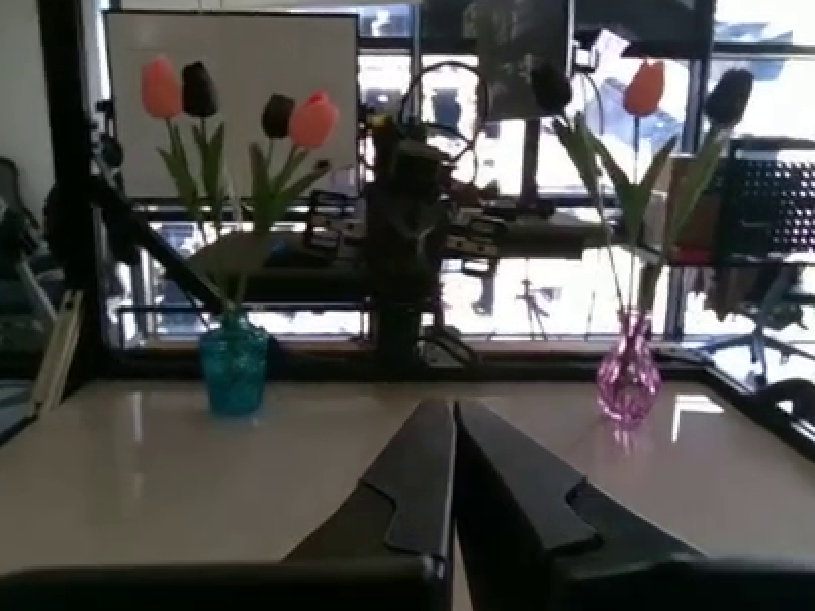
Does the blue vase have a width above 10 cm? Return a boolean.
False

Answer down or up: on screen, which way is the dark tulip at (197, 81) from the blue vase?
Up

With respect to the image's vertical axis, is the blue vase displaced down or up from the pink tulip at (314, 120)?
Down

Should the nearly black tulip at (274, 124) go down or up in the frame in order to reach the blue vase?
Down

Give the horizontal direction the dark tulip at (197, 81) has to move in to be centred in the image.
Right

